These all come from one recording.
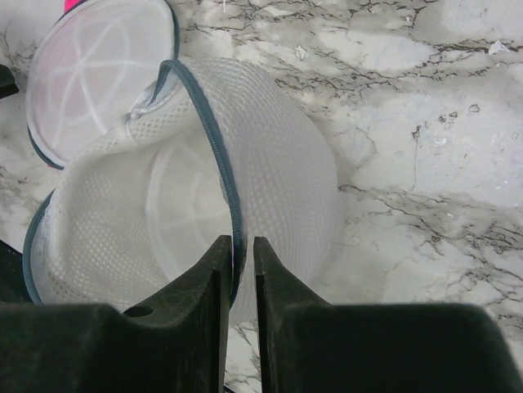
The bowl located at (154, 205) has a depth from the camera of 264 mm.
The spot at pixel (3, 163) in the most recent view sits 375 mm from the camera.
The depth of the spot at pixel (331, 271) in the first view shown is 262 mm.
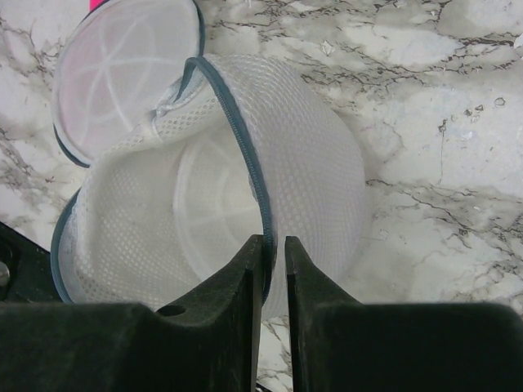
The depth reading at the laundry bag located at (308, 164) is 166 mm.
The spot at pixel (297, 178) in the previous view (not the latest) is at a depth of 184 mm.
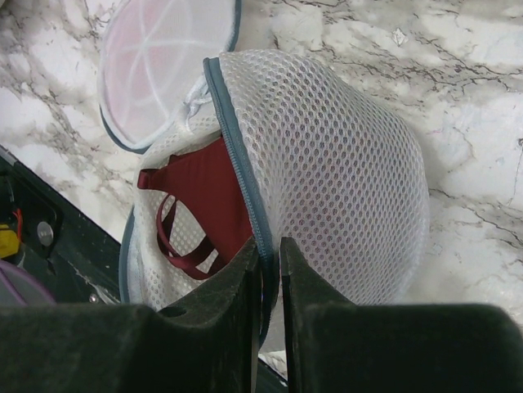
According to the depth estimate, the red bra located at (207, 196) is 240 mm from the camera.
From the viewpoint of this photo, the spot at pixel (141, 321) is 35 mm away.
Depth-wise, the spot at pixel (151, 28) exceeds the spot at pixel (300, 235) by 114 mm.
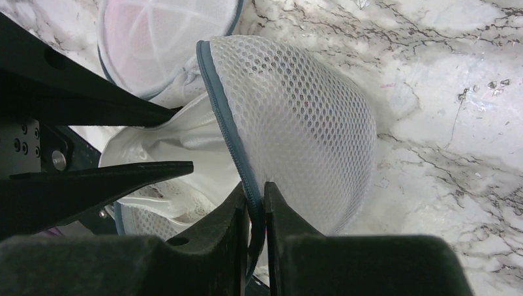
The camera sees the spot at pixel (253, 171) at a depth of 123 mm.
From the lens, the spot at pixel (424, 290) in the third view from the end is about 239 mm away.
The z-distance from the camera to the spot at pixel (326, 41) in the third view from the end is 253 mm.
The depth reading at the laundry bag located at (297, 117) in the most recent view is 146 mm.
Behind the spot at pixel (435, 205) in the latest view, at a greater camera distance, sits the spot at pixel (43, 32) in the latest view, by 162 mm.
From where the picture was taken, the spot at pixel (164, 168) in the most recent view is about 150 mm away.
